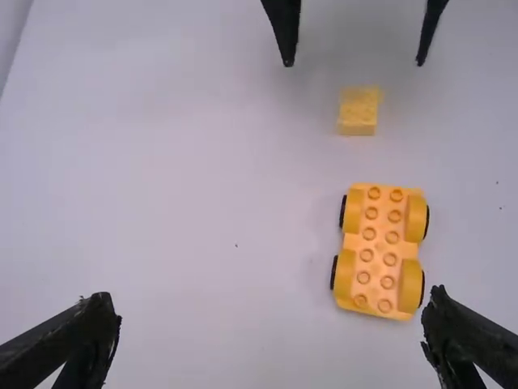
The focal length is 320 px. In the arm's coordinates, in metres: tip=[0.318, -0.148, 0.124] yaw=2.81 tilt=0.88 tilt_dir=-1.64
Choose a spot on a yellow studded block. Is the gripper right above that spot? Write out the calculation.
Yellow studded block: pixel (360, 101)
Going straight down, the gripper lands at: (331, 320)
Offset right in the picture ≈ 0.042 m
Offset up in the picture ≈ 0.174 m
Picture right, in the arm's axes = (cos(yaw), sin(yaw)) = (cos(2.81), sin(2.81)) = (-0.946, 0.326)
Picture up, in the arm's axes = (-sin(yaw), cos(yaw)) = (-0.326, -0.946)
Move = offset right * picture right + offset up * picture up = 0.042 * (-0.946, 0.326) + 0.174 * (-0.326, -0.946) = (-0.096, -0.151) m
Target = tip + move = (0.318, -0.148) + (-0.096, -0.151) = (0.222, -0.299) m
Length of the move = sqrt((-0.096)^2 + (-0.151)^2) = 0.179 m
Lined up (within 0.02 m)? 0.179 >= 0.02, so no
